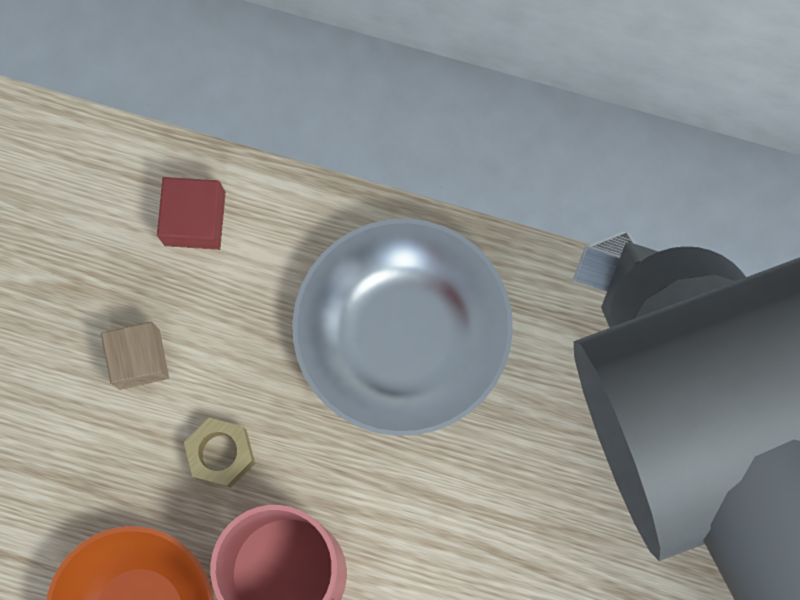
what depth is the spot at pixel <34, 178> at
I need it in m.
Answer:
1.223 metres
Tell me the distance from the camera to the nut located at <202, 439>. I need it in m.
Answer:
1.168 metres
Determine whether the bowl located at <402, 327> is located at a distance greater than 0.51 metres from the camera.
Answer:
Yes
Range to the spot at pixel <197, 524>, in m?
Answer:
1.179 metres
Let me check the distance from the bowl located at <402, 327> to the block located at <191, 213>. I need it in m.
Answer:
0.153 metres
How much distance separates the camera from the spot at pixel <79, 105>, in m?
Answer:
1.231 metres
